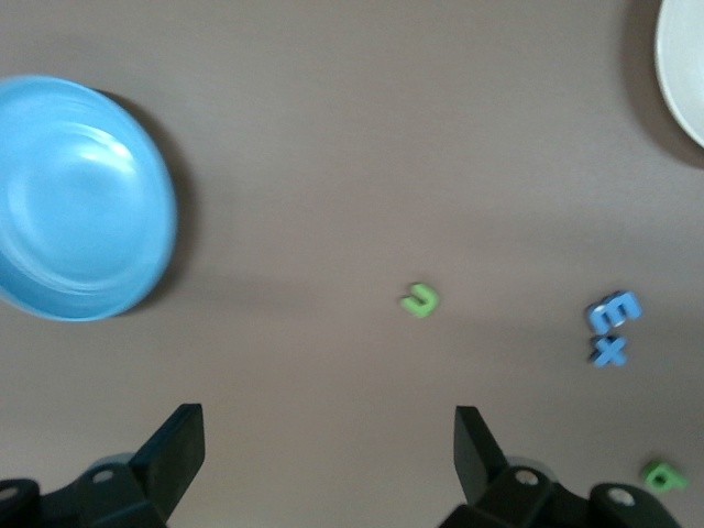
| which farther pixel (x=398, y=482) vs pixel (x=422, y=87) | Pixel (x=398, y=482). |
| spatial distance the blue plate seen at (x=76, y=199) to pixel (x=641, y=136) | 461 millimeters. |
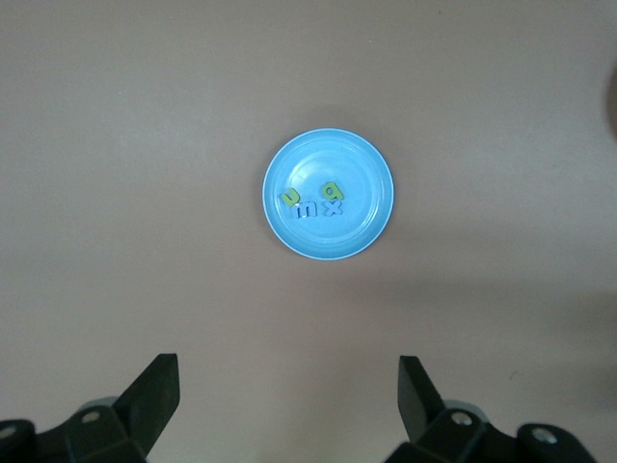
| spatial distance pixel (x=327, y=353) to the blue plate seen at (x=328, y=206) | 250 millimeters. |
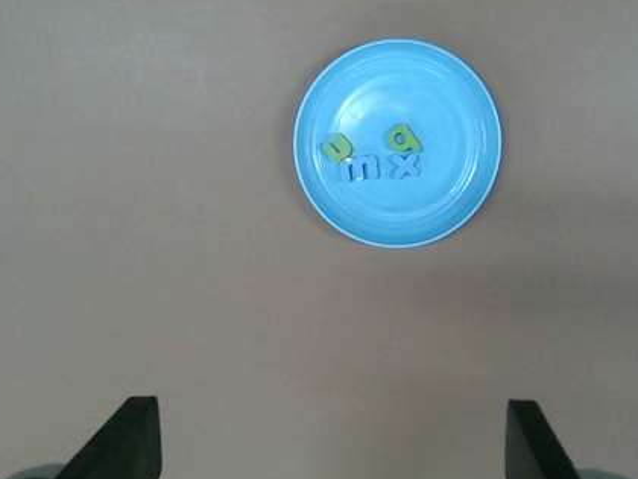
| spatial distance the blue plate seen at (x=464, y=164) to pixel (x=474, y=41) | 121 millimeters. |
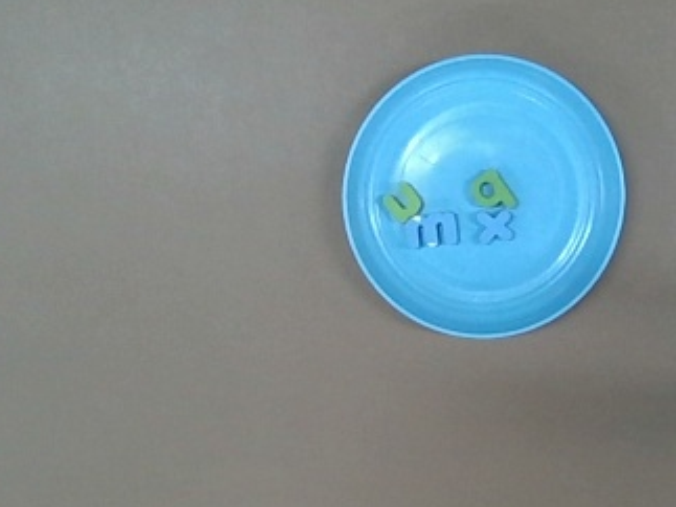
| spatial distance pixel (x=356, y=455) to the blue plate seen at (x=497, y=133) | 267 millimeters. |
